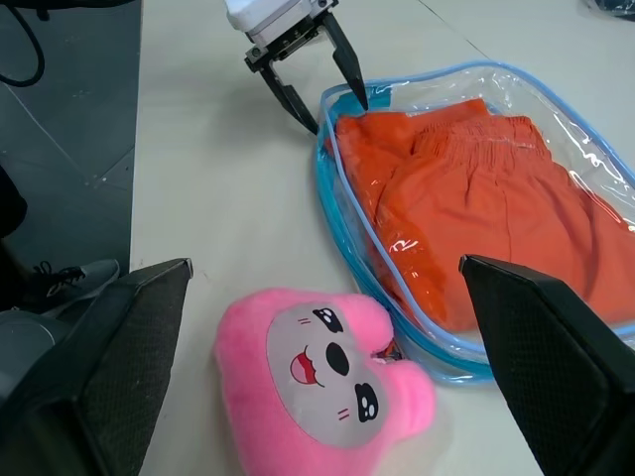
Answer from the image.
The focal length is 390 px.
is the charm at x=317, y=368 more distant from the lens than the surface at x=582, y=455
=> Yes
Tell me the distance between the charm at x=317, y=368 and the surface at x=557, y=128. Round it.
=> Estimated: 11 in.
What's the distance between the surface at x=200, y=445 and the surface at x=238, y=240? Round it.
=> About 5 in apart.
Between the surface at x=200, y=445 and the surface at x=269, y=123, what's closest to the camera?
=> The surface at x=200, y=445 sits closer.
Roughly how much farther back than the surface at x=618, y=221 is the surface at x=557, y=128? Round it.
=> The surface at x=557, y=128 is farther by 2 in.
Give the depth of the surface at x=545, y=323 relative to the camera. Round it.
=> Around 3 in.
The surface at x=582, y=455 and the surface at x=618, y=221: distance? Round it.
=> Roughly 10 in in a straight line.
Distance, the surface at x=545, y=323 to the surface at x=269, y=123? Round it.
=> 12 in
